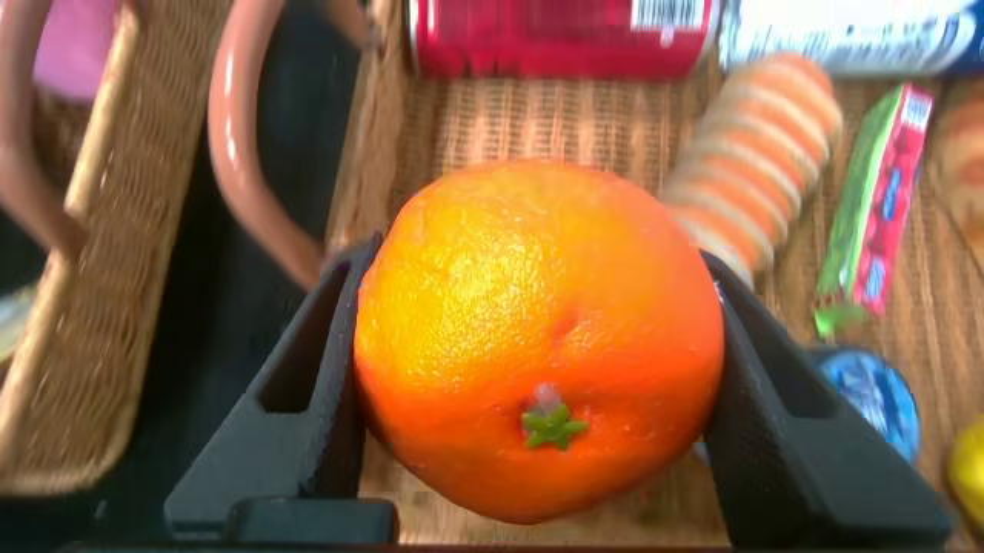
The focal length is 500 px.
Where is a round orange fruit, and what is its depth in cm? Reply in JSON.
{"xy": [538, 340], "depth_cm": 7.9}
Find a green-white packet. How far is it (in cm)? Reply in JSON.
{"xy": [869, 185], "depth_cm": 24.5}
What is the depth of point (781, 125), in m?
0.23
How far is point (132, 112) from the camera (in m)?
0.21
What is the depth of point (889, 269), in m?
0.23
